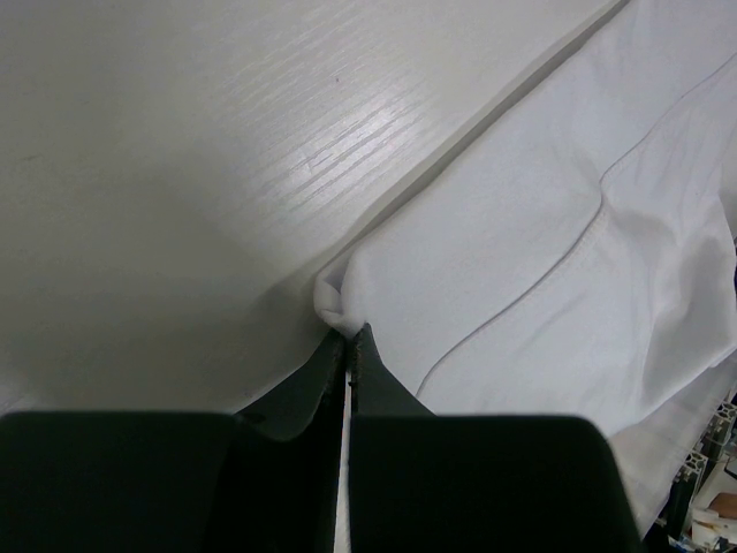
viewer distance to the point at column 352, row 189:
13.3 cm
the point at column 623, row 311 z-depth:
26.5 cm
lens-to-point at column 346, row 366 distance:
10.5 cm
